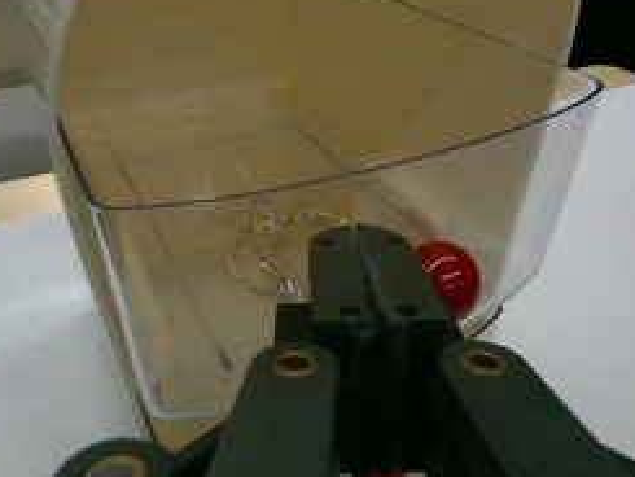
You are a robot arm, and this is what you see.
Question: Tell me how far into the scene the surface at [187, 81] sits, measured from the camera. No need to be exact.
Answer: ~27 cm

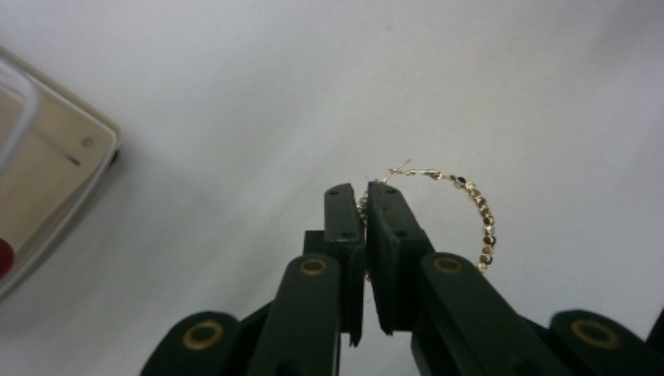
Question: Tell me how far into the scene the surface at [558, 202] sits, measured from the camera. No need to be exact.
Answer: ~17 cm

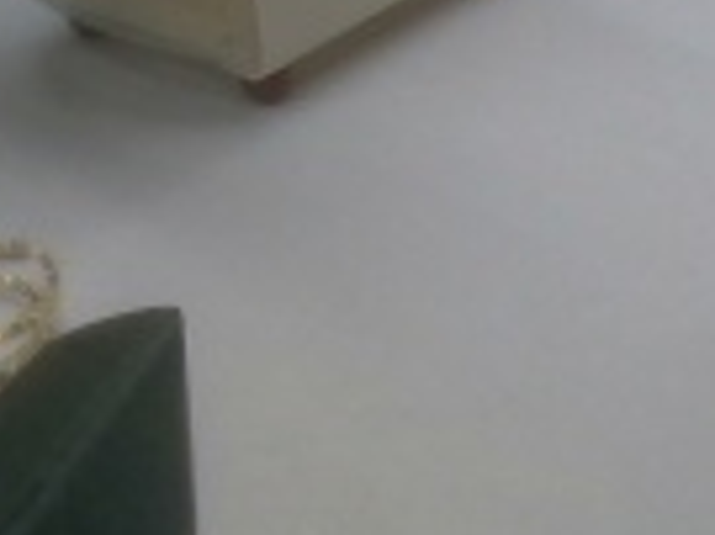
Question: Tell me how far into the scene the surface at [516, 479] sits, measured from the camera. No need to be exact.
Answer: ~24 cm

